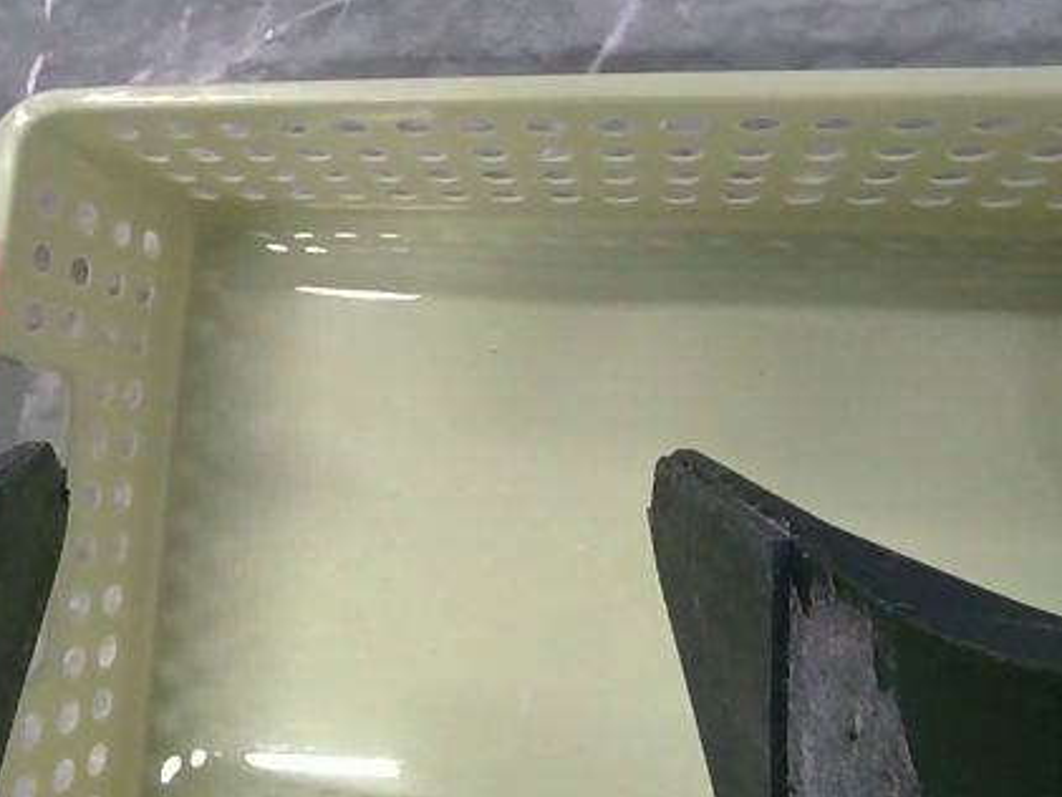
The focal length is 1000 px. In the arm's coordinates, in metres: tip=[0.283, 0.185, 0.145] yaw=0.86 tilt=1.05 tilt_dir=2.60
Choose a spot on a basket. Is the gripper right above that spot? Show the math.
Basket: pixel (361, 349)
Going straight down, the gripper lands at: (517, 474)
Error right in the picture: about -0.046 m
Error up in the picture: about 0.036 m
Picture right, in the arm's axes = (cos(yaw), sin(yaw)) = (cos(0.86), sin(0.86)) = (0.652, 0.758)
Picture up, in the arm's axes = (-sin(yaw), cos(yaw)) = (-0.758, 0.652)
Move = error right * picture right + error up * picture up = -0.046 * (0.652, 0.758) + 0.036 * (-0.758, 0.652) = (-0.057, -0.011) m
New position = tip + move = (0.283, 0.185) + (-0.057, -0.011) = (0.226, 0.174) m
Distance to move = sqrt((-0.057)^2 + (-0.011)^2) = 0.058 m
Lined up (within 0.02 m)? 0.058 >= 0.02, so no
